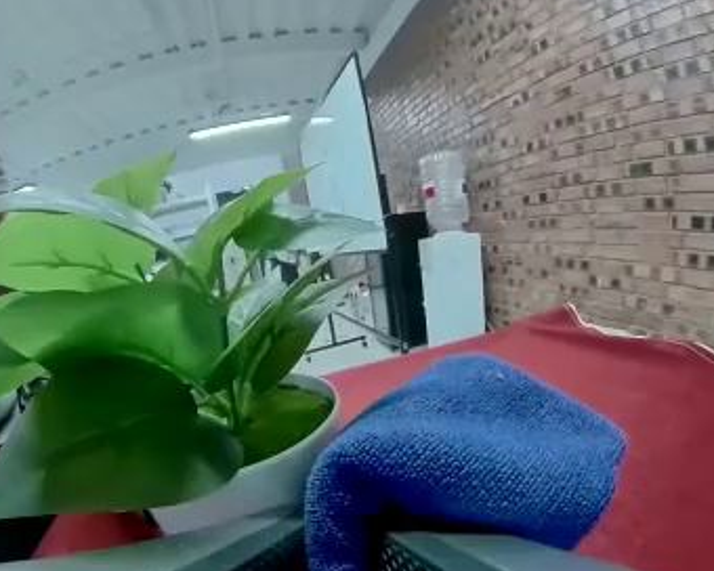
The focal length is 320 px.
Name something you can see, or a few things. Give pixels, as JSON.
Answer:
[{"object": "pot", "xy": [271, 452]}, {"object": "blue cloth", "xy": [458, 460]}]

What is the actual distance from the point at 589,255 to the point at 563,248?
0.148m

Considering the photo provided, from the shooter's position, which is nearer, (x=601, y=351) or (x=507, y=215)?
(x=601, y=351)

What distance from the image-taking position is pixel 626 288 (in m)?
1.142

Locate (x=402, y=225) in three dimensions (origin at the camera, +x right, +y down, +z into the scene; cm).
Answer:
(35.5, -47.6, 253.7)

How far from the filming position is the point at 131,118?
3617 millimetres

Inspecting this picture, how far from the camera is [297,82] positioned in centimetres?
403.7

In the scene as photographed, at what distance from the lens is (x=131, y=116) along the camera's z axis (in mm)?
3563

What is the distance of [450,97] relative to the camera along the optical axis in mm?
2087

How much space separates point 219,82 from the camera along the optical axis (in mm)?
3571

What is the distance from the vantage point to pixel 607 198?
3.862 ft

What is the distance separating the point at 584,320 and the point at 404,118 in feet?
7.293

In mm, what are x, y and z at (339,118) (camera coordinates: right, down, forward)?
(-92, -953, 1765)

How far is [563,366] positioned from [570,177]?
1.419m

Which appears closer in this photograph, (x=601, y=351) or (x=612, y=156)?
(x=601, y=351)

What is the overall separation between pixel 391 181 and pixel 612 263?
237.5cm

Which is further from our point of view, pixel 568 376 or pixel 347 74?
pixel 347 74

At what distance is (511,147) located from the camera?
1672mm
